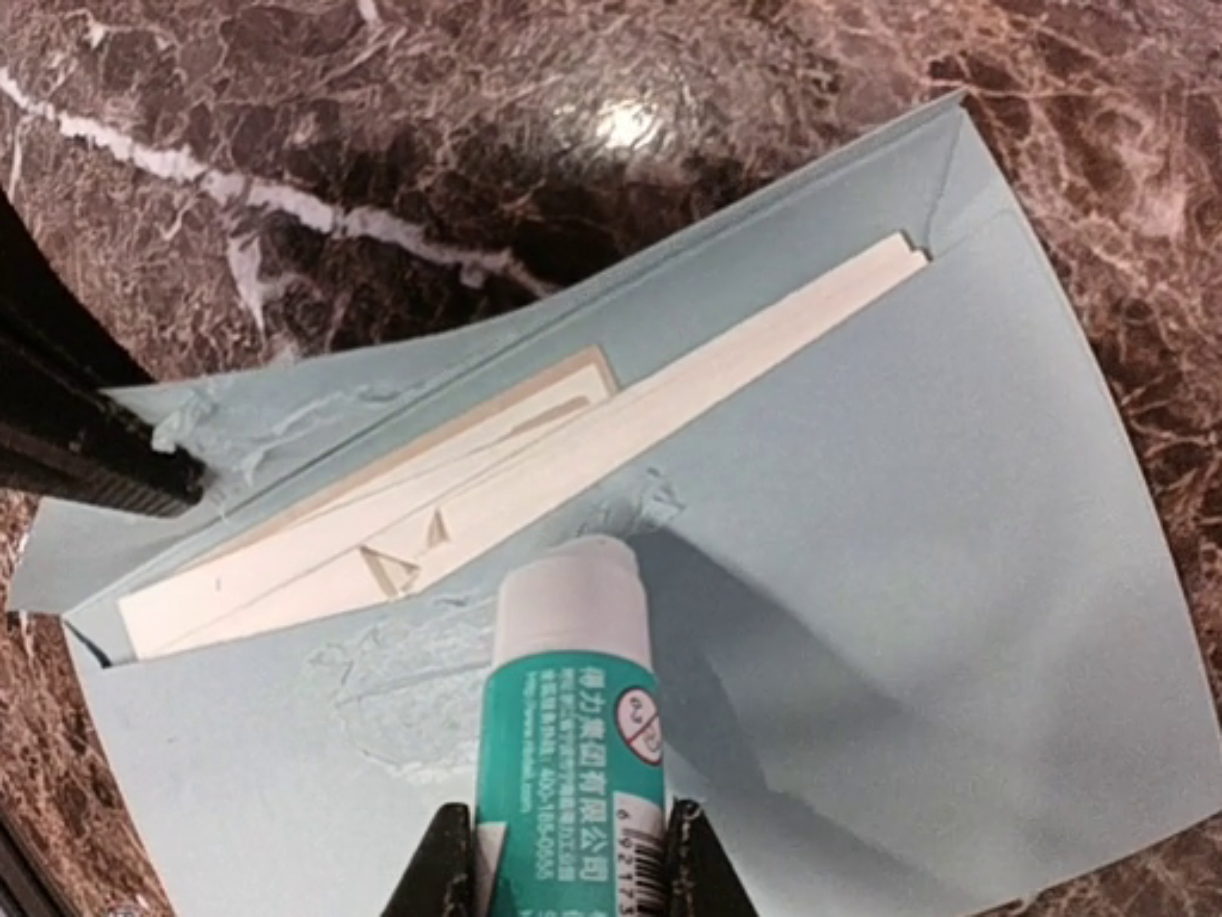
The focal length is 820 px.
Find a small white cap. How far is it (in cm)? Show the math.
Pixel: (574, 600)
Opposite edges: (500, 601), (646, 603)
Size in pixels = sqrt((646 - 500)**2 + (603 - 601)**2) = 146 px
Actual size ~ 2.0 cm
Depth = focal length * actual size / size in pixels = 820 * 2.0 / 146 = 11.2 cm
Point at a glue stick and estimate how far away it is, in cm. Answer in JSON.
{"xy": [569, 784], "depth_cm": 8.3}
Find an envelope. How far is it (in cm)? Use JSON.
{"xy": [939, 708], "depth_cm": 10.2}
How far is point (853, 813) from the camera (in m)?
0.11
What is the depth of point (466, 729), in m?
0.13
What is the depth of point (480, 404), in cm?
12.8
